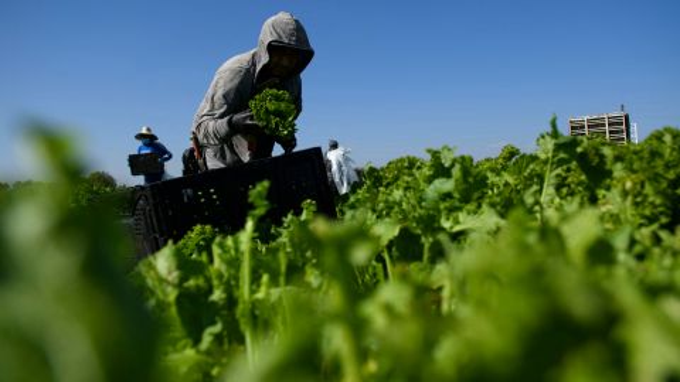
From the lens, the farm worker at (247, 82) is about 2.84 m away.
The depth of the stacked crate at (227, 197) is 2.09 m.
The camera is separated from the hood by 2.82 m.
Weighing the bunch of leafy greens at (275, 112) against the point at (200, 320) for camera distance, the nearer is the point at (200, 320).
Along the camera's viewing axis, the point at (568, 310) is 0.91 m out.
